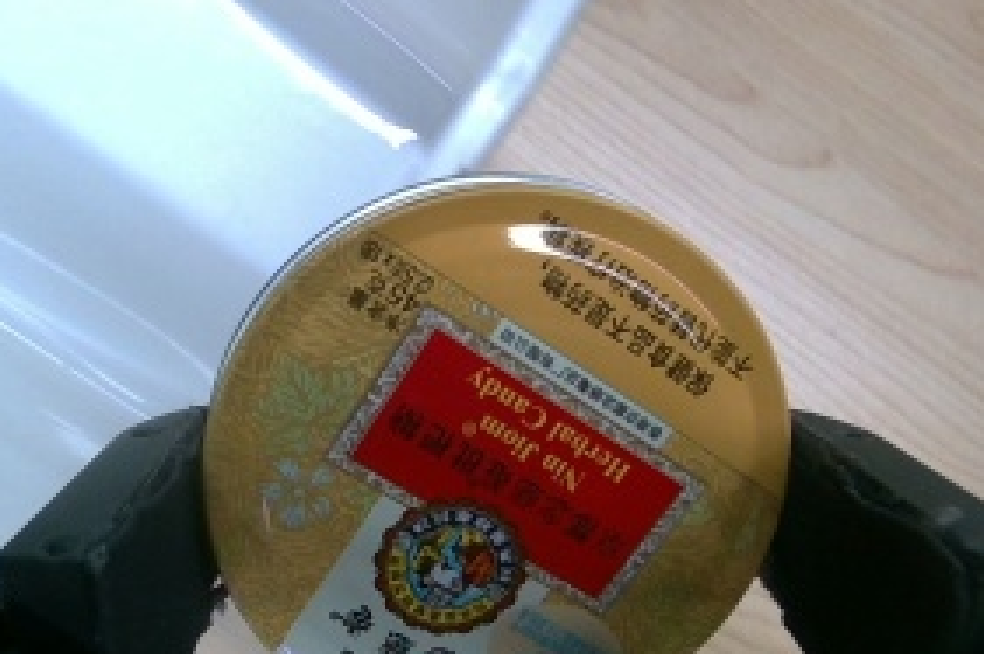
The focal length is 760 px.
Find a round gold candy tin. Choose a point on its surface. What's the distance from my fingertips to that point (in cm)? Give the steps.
Where the fingertips would meet: at (486, 456), depth ~ 11.2 cm
Round gold candy tin: at (495, 431), depth ~ 7.6 cm
Ahead = object depth - fingertip depth = 7.6 - 11.2 = -3.6 cm
Right of the fingertips ~ -0.2 cm
Down from the fingertips ~ -0.5 cm
Straight-line distance = sqrt(ahead**2 + right**2 + down**2) = sqrt((-3.6)**2 + (-0.2)**2 + (-0.5)**2) = 3.6 cm
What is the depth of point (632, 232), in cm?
7.2
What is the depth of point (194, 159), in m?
0.245
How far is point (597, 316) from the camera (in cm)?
7.3
